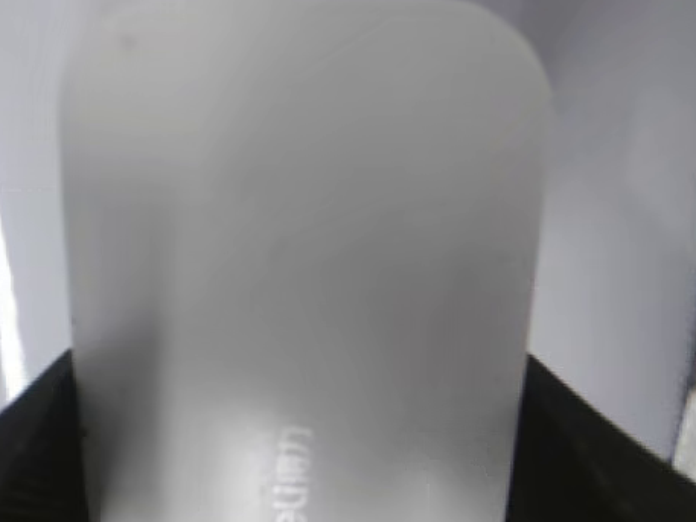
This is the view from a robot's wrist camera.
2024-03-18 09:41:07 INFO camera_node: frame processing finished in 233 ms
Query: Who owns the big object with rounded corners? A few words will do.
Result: Can't tell from the photo
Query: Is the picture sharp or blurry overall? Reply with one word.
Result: Blurry
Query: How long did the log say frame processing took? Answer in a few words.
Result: 233 ms
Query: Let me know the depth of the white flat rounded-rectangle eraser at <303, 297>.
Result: 10.2 cm or so.
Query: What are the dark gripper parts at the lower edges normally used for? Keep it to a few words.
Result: Grasping and holding objects
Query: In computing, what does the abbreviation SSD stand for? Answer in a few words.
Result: Solid-state drive
